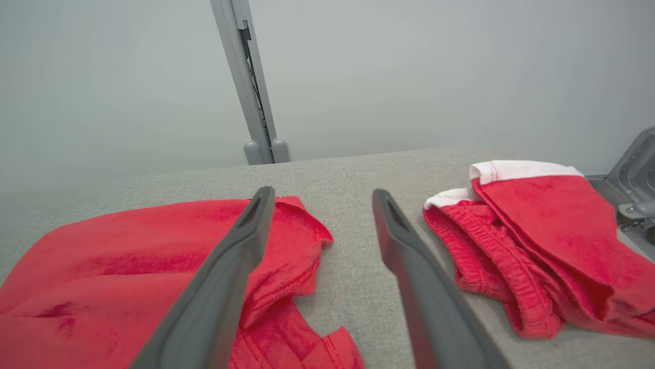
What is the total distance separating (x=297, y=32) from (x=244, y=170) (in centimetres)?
30.0

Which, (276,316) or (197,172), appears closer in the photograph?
(276,316)

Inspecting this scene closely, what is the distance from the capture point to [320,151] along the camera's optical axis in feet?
2.146

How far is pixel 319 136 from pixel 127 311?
1.708 ft

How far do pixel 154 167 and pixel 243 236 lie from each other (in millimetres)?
723

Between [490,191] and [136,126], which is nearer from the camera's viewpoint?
[490,191]

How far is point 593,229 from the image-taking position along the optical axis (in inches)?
7.30

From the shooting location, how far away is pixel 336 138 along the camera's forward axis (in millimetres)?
628

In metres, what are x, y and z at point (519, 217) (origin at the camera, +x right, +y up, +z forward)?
(0.157, -0.029, 0.199)

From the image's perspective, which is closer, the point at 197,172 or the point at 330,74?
the point at 197,172

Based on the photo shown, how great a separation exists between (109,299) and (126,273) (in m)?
0.019

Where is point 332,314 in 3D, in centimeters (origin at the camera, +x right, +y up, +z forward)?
(0.5, -9.9, 18.6)

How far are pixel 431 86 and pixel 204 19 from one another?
476 millimetres

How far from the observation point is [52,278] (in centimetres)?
16.2

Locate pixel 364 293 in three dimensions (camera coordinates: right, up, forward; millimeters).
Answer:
(31, -89, 196)

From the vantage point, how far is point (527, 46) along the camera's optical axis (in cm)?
49.9

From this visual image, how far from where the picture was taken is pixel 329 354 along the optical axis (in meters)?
0.151

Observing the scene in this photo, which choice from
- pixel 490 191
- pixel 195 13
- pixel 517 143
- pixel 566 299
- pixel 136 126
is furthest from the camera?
pixel 517 143

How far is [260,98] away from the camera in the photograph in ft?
1.843

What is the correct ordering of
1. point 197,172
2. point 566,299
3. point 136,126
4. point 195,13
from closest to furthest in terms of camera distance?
point 566,299 < point 197,172 < point 195,13 < point 136,126

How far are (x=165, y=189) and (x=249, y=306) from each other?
9.80 inches

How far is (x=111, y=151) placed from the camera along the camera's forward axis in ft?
2.058

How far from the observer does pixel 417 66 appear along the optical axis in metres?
0.523
